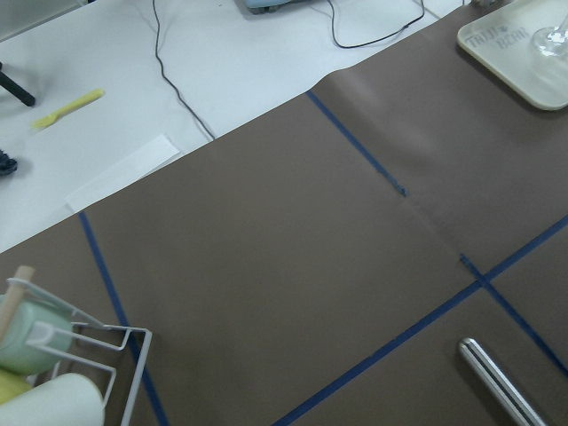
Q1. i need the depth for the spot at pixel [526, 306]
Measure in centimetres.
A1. 48.6 centimetres

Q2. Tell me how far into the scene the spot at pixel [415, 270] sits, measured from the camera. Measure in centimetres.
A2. 52.0 centimetres

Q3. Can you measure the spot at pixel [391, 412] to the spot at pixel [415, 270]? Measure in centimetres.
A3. 16.9 centimetres

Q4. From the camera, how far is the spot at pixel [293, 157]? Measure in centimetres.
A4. 62.1 centimetres

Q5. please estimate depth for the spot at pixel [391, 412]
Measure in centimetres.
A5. 44.5 centimetres

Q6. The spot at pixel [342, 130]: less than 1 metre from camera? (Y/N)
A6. Y

